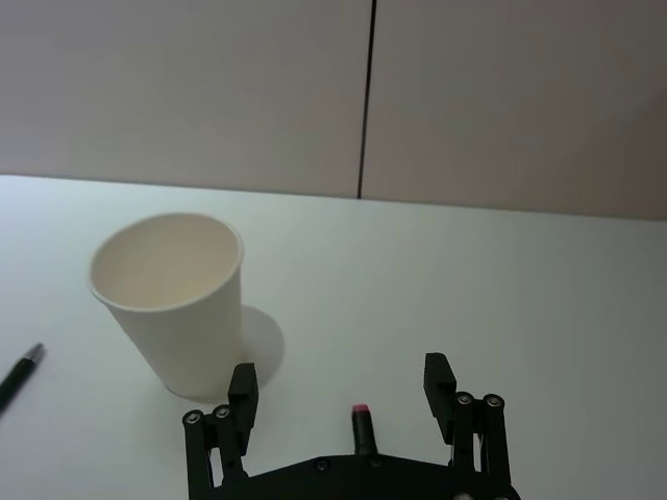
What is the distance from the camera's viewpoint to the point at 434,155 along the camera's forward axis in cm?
44.0

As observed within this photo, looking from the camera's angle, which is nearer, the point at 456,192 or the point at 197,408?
the point at 197,408

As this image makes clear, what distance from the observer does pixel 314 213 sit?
46.5cm

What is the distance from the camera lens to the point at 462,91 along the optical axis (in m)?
0.390

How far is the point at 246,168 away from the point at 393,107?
0.590ft

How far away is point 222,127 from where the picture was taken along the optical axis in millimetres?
444

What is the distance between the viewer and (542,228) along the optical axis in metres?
0.450

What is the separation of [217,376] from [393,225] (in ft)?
0.815

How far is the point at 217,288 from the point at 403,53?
0.282 meters

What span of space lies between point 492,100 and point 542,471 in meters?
0.317

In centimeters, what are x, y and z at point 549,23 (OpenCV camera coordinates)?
(18.4, -19.2, 34.3)

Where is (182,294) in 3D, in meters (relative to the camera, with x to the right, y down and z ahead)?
(-0.110, 0.033, 0.304)

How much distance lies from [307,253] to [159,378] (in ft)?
0.599

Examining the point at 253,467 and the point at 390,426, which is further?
the point at 390,426

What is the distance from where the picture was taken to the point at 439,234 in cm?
44.0

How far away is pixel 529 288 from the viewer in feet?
1.275

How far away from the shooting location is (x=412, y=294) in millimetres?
381

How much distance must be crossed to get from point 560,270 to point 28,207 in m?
0.583

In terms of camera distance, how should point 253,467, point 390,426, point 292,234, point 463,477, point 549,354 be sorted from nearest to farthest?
point 463,477 < point 253,467 < point 390,426 < point 549,354 < point 292,234

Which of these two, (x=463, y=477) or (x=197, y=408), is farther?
(x=197, y=408)

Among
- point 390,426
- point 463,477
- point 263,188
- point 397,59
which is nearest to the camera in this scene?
point 463,477

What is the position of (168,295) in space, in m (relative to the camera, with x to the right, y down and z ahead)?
(-0.118, 0.033, 0.297)

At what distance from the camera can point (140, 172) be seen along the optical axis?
0.496 meters
